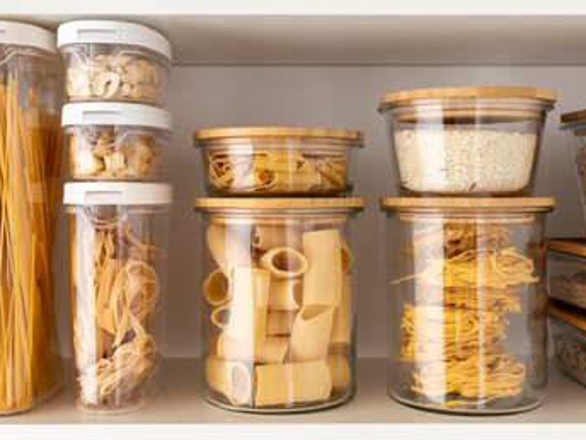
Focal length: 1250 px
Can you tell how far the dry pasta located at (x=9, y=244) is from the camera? 94.5 centimetres.
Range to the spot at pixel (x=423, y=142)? 97.6 centimetres.
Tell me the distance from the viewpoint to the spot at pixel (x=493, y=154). 96.3 centimetres.
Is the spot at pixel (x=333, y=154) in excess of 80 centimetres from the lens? Yes.
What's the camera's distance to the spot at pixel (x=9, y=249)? 94.5 centimetres.
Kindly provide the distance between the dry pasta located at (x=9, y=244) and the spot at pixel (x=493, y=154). 37.7 centimetres.
